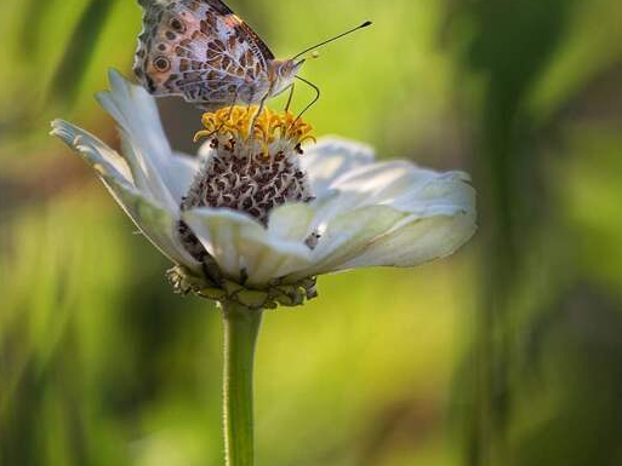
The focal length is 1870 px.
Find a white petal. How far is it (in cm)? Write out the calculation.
Pixel: (398, 218)
Edges: (319, 241), (474, 195)
Size in the image = √((474 − 319)² + (241 − 195)²) = 162 px
True size ≈ 2.6 cm
Distance = focal length × true size / size in the image = 1870 × 2.6 / 162 = 30.0 cm
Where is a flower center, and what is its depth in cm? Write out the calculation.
Pixel: (249, 164)
Edges: (180, 229), (300, 118)
Size in the image = √((300 − 180)² + (229 − 118)²) = 163 px
True size ≈ 2.9 cm
Distance = focal length × true size / size in the image = 1870 × 2.9 / 163 = 33.3 cm
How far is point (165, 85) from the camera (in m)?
0.33
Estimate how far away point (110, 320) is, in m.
0.43
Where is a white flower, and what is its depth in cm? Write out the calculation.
Pixel: (269, 201)
Edges: (51, 132), (469, 234)
Size in the image = √((469 − 51)² + (234 − 132)²) = 430 px
True size ≈ 7.1 cm
Distance = focal length × true size / size in the image = 1870 × 7.1 / 430 = 30.9 cm
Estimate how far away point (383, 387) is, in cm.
44.8
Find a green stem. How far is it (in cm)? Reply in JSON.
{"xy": [238, 404], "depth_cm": 28.3}
